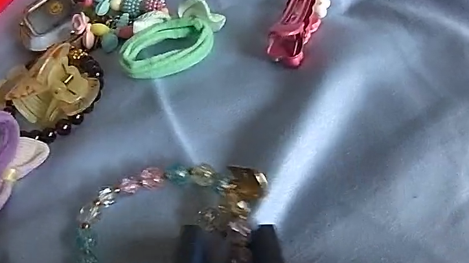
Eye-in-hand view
- How long is the green scrunchie in actual size (centimetres)?
= 4.5
- Can you estimate how far the dark pink hair clip at pixel (304, 11) is from the green scrunchie at pixel (167, 63) (centimetres)?
= 7.1
- How far back from the lens is the dark pink hair clip (centimetres)?
= 18.6
